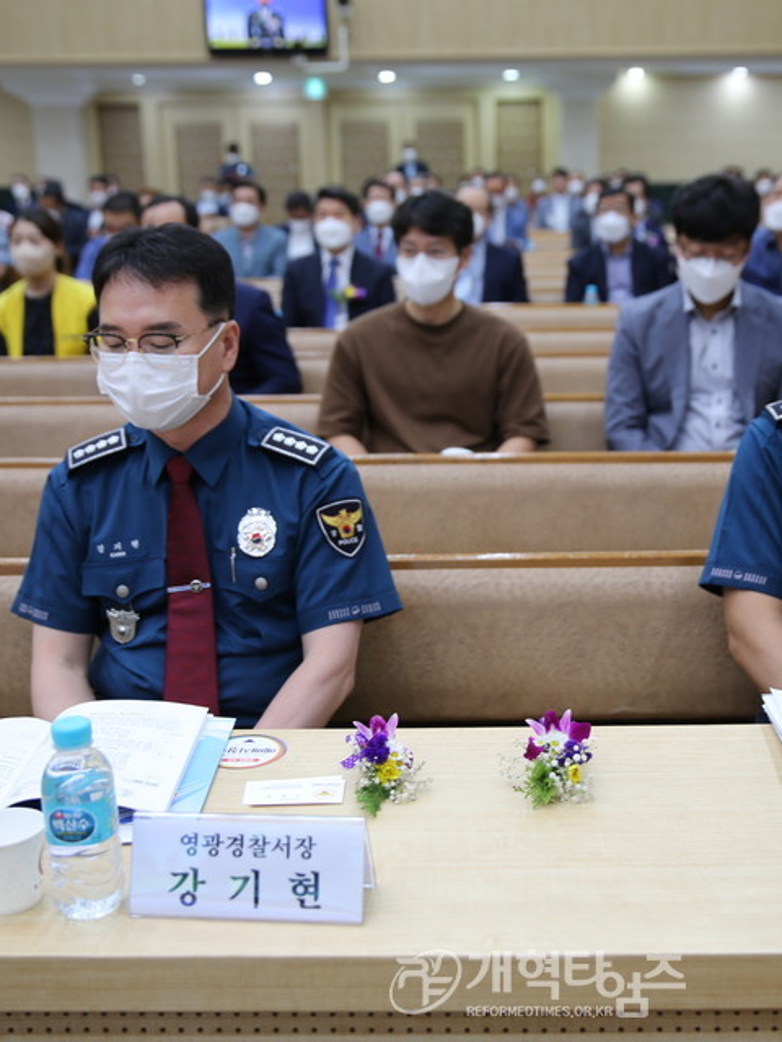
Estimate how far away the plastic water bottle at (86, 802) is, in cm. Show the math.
Endpoints: (70, 709), (84, 920)
Physical size ≈ 22.2 cm
Size in pixels = √((84 − 70)² + (920 − 709)²) = 211 px
Focal length ≈ 1090 px
Depth = focal length × physical size ÷ size in pixels = 1090 × 22.2 ÷ 211 = 114.7 cm
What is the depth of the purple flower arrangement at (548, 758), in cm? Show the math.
Endpoints: (552, 711), (552, 804)
Physical size ≈ 11.7 cm
Size in pixels = 804 − 711 = 93 px
Depth = focal length × physical size ÷ size in pixels = 1090 × 11.7 ÷ 93 = 137.1 cm
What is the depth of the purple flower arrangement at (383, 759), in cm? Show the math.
Endpoints: (359, 722), (396, 802)
Physical size ≈ 11.0 cm
Size in pixels = √((396 − 359)² + (802 − 722)²) = 88 px
Depth = focal length × physical size ÷ size in pixels = 1090 × 11.0 ÷ 88 = 136.2 cm
